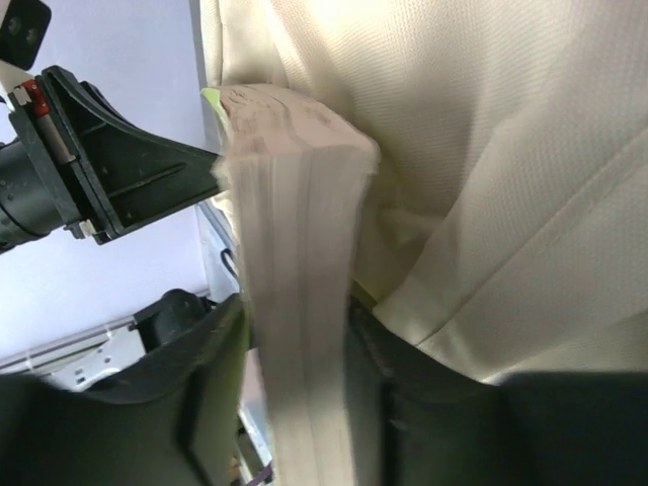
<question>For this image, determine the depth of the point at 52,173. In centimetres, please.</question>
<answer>23.3 centimeters</answer>
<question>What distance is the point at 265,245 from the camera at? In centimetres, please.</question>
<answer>11.8 centimeters</answer>
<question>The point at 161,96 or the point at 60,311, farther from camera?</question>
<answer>the point at 60,311</answer>
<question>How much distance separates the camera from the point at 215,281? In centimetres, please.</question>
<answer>78.0 centimeters</answer>
